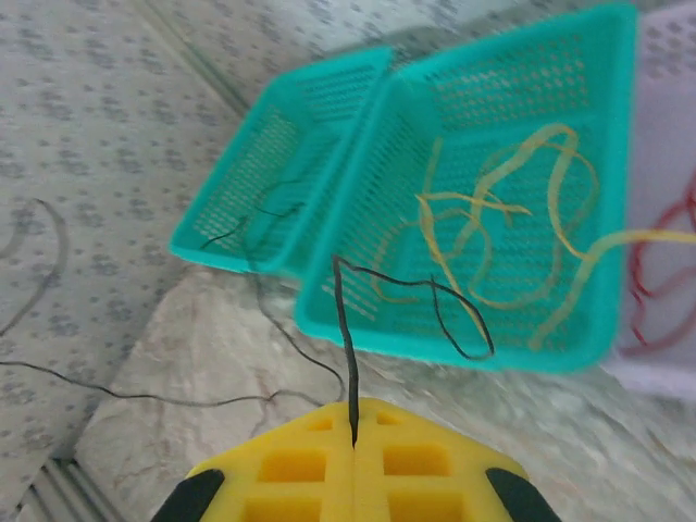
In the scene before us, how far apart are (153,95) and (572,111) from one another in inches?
26.89

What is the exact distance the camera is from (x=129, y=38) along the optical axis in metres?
0.721

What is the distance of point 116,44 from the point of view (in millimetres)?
708

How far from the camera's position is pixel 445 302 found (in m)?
0.432

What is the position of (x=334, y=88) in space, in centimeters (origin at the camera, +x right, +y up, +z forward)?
(-2.3, 26.8, 65.6)

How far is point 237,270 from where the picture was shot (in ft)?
1.589

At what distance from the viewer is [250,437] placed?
19.07 inches

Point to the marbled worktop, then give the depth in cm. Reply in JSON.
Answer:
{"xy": [186, 327], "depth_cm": 66.5}

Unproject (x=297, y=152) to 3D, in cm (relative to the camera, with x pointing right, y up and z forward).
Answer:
(-9.0, 18.9, 73.8)

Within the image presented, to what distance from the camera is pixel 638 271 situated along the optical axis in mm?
348

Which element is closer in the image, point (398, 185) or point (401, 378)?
point (401, 378)

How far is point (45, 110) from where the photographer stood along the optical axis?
643mm

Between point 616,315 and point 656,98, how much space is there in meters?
0.296

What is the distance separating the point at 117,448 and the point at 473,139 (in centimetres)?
64.8

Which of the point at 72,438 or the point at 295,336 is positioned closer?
the point at 295,336

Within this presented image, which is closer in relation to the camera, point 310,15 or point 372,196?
point 372,196

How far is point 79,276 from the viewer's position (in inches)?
27.63

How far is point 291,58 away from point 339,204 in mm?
410
